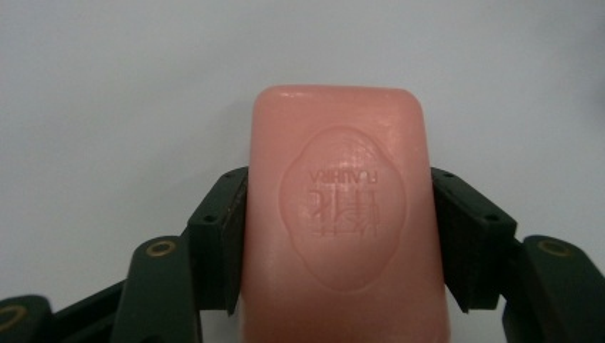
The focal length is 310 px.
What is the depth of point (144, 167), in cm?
11.3
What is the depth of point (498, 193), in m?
0.12
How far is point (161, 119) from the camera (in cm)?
11.9
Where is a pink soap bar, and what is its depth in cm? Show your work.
Position in the image: (343, 277)
Edge pixels: (247, 214), (434, 214)
Apparent size = 434 - 247 = 187 px
True size ≈ 4.8 cm
Depth = focal length × true size / apparent size = 310 × 4.8 / 187 = 8.0 cm
